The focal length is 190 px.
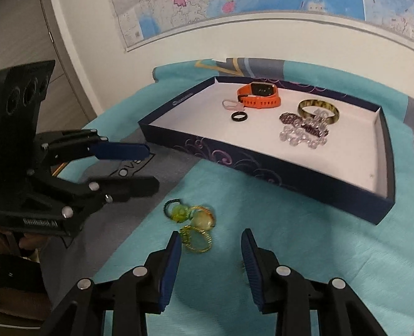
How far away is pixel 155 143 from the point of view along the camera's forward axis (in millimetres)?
255

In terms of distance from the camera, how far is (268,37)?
31.1cm

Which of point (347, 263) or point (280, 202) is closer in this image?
point (347, 263)

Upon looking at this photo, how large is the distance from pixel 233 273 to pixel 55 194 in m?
0.133

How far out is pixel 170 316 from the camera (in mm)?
96

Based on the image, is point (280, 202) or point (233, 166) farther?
point (233, 166)

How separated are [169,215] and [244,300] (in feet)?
0.311

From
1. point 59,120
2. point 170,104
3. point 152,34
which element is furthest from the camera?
point 59,120

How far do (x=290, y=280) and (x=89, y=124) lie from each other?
0.526 metres

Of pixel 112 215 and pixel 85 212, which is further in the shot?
pixel 112 215

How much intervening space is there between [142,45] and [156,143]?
53.9 cm

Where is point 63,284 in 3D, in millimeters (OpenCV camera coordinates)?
(-147, 111, 122)

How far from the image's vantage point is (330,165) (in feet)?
0.520

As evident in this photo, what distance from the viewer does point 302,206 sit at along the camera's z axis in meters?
0.137

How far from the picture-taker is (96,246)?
5.98 inches

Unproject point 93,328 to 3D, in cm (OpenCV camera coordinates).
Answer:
(-4.0, 5.3, 3.8)

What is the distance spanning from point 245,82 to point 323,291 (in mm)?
324

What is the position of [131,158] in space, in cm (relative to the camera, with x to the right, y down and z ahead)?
(-7.6, -1.0, 18.1)

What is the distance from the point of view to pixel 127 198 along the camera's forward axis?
0.408 feet

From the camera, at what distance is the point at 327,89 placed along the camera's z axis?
22.2 cm

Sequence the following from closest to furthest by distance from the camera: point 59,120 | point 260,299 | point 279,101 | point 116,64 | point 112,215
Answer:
1. point 260,299
2. point 112,215
3. point 279,101
4. point 116,64
5. point 59,120

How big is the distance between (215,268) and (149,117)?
222mm

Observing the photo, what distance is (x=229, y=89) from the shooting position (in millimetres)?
328
